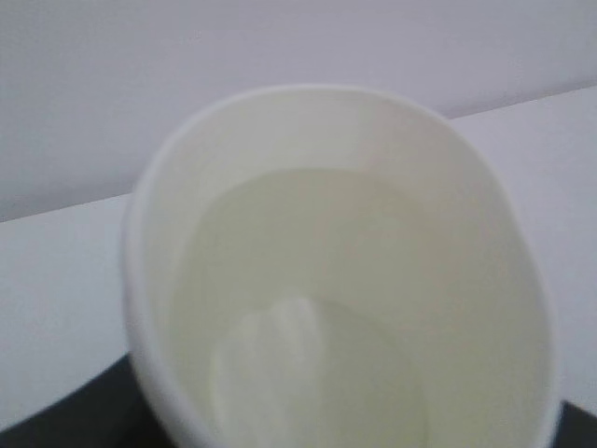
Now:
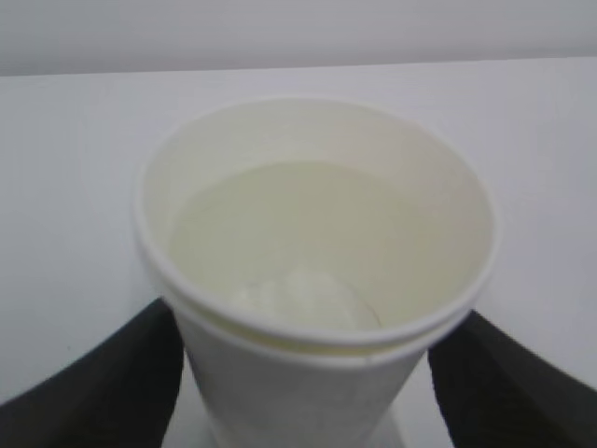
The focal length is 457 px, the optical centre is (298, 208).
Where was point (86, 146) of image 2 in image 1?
out of view
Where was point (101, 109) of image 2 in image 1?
out of view
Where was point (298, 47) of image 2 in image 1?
[137, 172]
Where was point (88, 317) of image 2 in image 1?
out of view
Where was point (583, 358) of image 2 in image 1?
out of view
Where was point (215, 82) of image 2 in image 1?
[45, 238]
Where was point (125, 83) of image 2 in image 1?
out of view
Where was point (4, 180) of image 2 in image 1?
out of view
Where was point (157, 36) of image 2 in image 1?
out of view
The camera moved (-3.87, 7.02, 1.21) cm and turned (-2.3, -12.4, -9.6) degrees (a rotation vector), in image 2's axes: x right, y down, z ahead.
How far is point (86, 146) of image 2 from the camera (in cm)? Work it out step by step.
Same point in image 1: out of view, so can't triangulate
Estimated depth ≈ 24.4 cm
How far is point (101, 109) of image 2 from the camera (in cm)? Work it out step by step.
Same point in image 1: out of view, so can't triangulate
Estimated depth ≈ 27.3 cm
